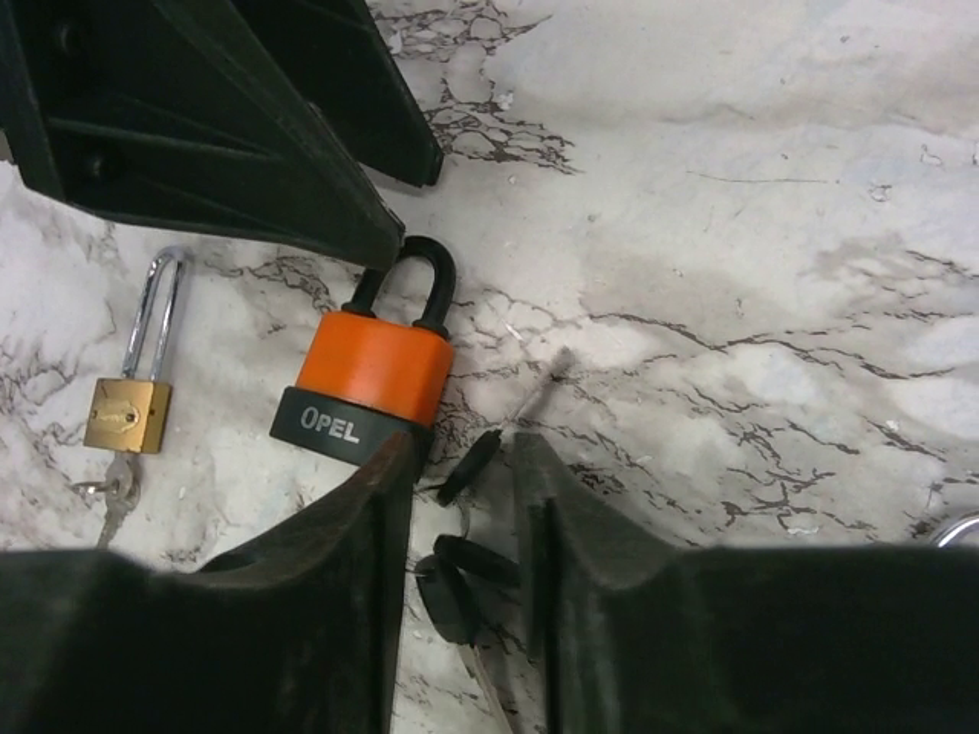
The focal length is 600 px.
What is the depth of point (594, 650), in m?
0.063
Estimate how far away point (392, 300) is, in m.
0.195
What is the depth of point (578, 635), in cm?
7.3
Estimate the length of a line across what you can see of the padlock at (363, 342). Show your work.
Physical size ≈ 4.2 cm
Edge pixels: (318, 327), (448, 370)
Apparent size = √((448 - 318)² + (370 - 327)²) = 137 px
